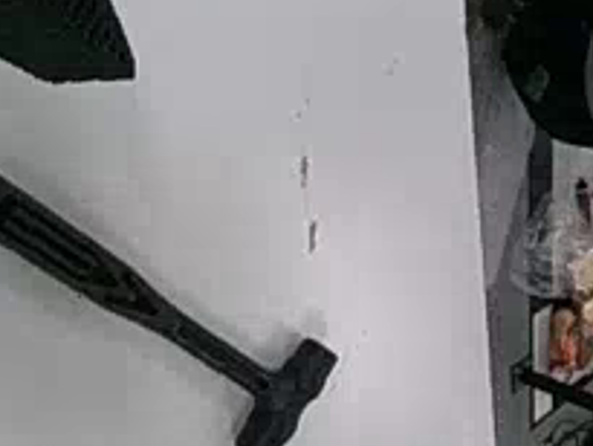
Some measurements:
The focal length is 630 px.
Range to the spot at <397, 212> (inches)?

15.1 inches

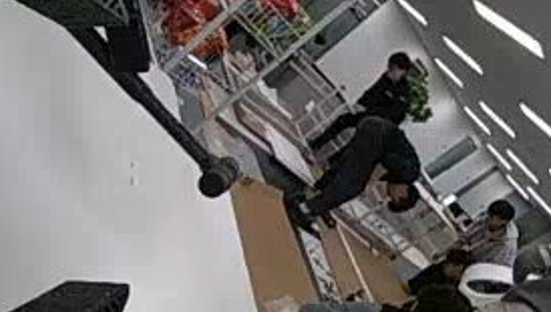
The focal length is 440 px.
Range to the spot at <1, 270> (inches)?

15.9 inches

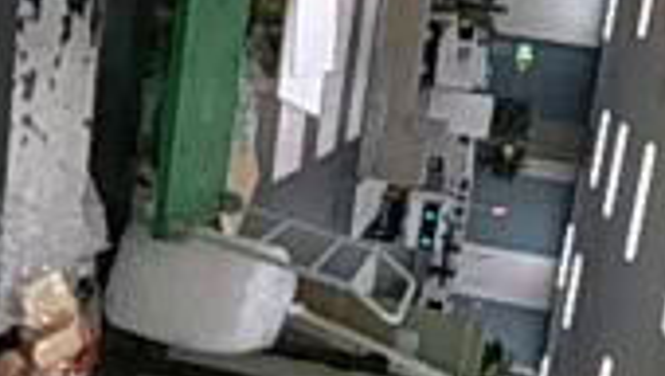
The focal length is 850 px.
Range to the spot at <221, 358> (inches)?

119.6 inches

